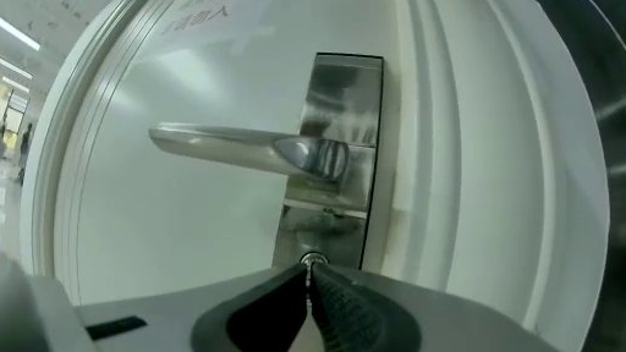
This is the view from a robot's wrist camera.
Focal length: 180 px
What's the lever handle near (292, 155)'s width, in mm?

19 millimetres

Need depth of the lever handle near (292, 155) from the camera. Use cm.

9 centimetres

